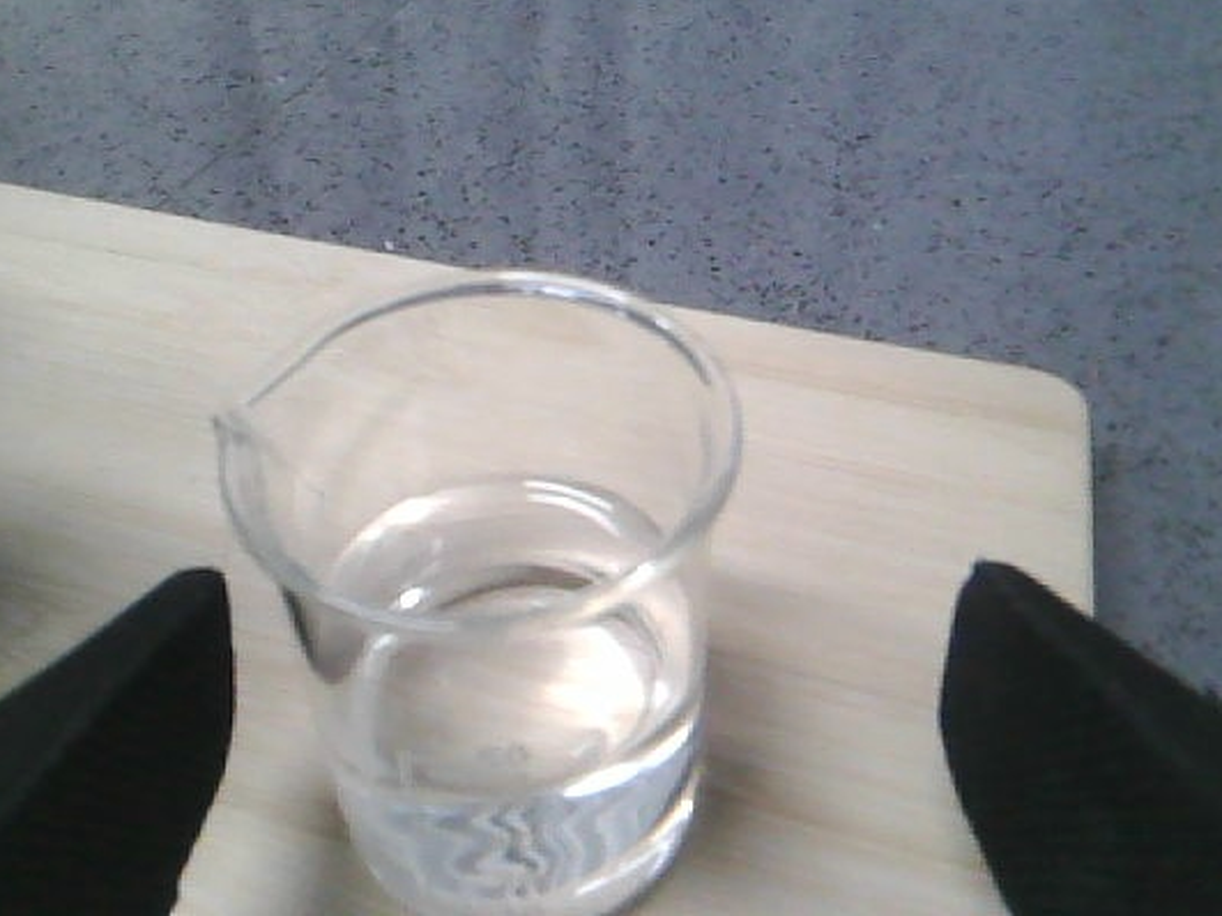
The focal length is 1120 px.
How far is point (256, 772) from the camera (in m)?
0.14
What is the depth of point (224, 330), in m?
0.22
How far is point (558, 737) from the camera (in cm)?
12.1
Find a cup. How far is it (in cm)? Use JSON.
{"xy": [475, 484], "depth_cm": 13.8}
